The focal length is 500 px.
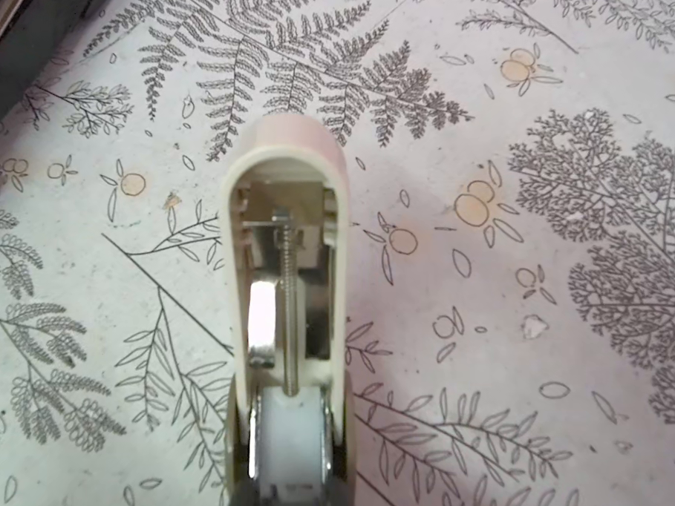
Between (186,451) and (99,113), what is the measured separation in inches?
4.47

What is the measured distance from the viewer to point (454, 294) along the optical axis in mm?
147

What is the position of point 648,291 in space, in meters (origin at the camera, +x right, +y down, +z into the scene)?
(0.087, 0.010, 0.151)

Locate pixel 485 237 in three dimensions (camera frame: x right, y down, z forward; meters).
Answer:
(0.044, -0.005, 0.156)

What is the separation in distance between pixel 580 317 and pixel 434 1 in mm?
127

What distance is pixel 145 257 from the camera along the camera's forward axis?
5.79 inches

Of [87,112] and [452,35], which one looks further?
[452,35]

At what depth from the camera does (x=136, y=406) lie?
0.424ft

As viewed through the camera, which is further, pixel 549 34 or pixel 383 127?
pixel 549 34

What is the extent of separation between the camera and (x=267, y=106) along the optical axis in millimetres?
174

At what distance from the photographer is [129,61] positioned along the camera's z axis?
18.1cm

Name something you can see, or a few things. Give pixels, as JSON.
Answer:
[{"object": "small beige stapler", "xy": [287, 258]}]

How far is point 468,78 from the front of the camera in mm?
184

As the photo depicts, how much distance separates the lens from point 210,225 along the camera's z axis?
15.3 centimetres

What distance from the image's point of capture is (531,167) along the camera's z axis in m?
0.17

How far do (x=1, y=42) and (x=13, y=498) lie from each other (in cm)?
12.7

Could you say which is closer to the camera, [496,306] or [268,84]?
[496,306]

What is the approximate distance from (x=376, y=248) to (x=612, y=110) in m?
0.10
